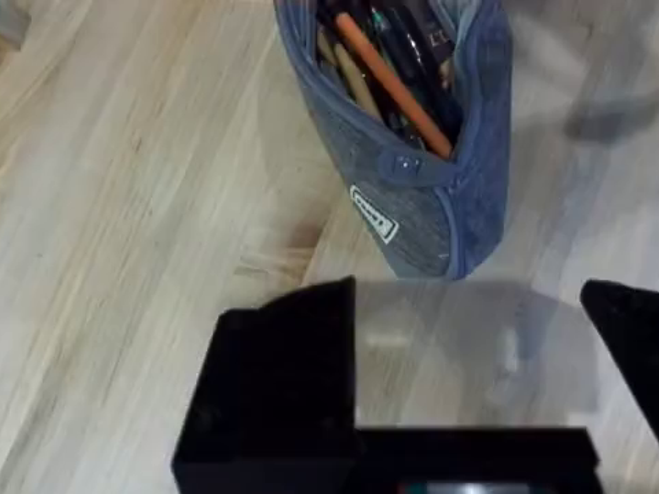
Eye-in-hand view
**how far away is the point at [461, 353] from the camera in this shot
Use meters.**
0.315m

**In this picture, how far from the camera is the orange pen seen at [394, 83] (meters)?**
0.297m

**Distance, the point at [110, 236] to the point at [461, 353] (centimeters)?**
25.0cm

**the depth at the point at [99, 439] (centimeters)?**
33.3cm

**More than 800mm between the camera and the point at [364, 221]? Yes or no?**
no

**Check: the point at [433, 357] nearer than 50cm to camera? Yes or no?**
yes

